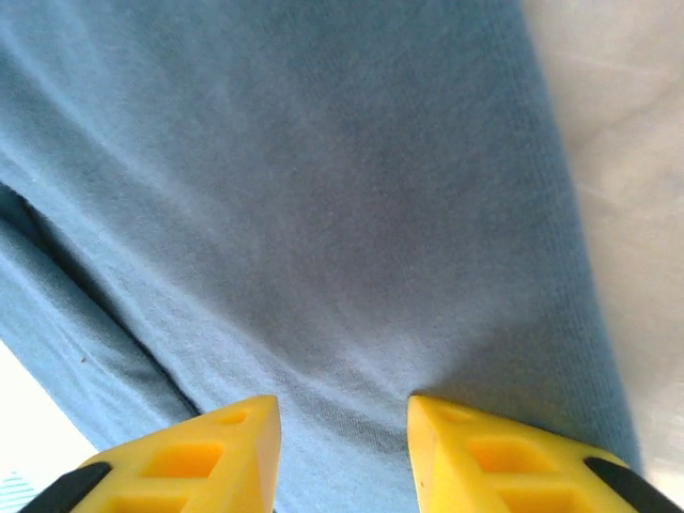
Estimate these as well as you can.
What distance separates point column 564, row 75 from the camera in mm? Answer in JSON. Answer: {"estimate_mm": 49}
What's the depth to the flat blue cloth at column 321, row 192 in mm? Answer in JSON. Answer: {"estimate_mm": 79}
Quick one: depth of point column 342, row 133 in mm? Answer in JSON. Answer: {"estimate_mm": 69}
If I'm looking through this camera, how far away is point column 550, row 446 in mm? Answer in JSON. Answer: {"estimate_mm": 66}
